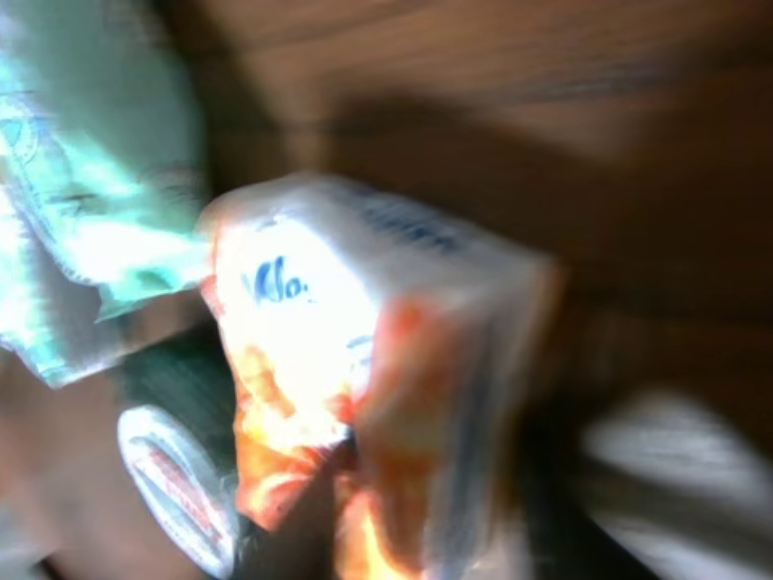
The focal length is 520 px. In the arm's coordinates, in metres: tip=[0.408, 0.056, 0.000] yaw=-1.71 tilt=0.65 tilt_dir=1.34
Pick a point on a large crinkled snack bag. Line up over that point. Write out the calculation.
Large crinkled snack bag: pixel (382, 305)
Spot straight below the gripper: (417, 479)
Error right in the image ≈ 0.004 m
Error up in the image ≈ 0.040 m
Image right, in the arm's axes = (cos(yaw), sin(yaw)) = (cos(-1.71), sin(-1.71)) = (-0.139, -0.990)
Image up, in the arm's axes = (-sin(yaw), cos(yaw)) = (0.990, -0.139)
Move = error right * image right + error up * image up = 0.004 * (-0.139, -0.990) + 0.040 * (0.990, -0.139) = (0.039, -0.010) m
Target = tip + move = (0.408, 0.056) + (0.039, -0.010) = (0.447, 0.046) m
Length of the move = sqrt(0.039^2 + (-0.010)^2) = 0.040 m
Already lined up (within 0.02 m)? 0.040 >= 0.02, so no
